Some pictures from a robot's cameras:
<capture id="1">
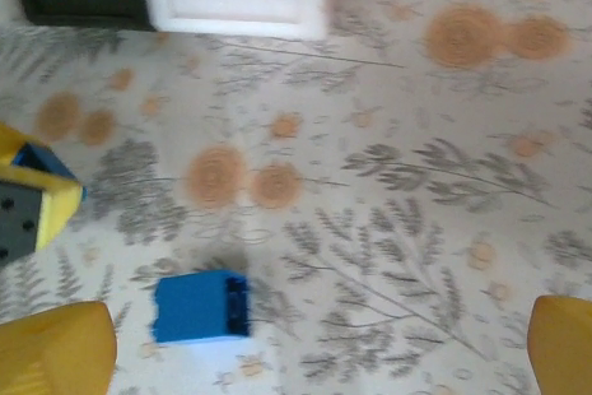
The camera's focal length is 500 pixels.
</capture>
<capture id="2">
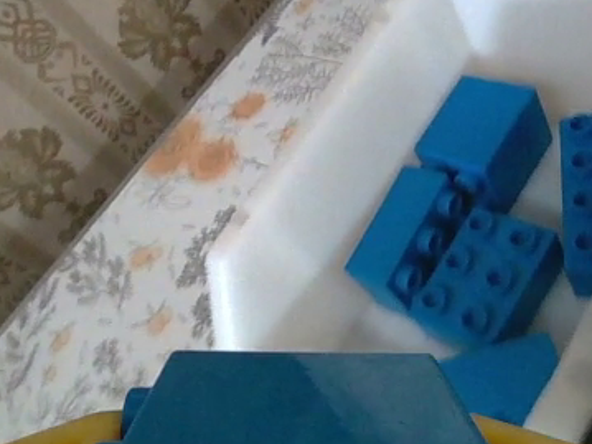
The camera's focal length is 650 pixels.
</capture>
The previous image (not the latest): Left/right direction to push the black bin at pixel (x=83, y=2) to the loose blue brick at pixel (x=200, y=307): right.
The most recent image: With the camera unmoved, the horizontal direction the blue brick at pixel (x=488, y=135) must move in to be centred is left.
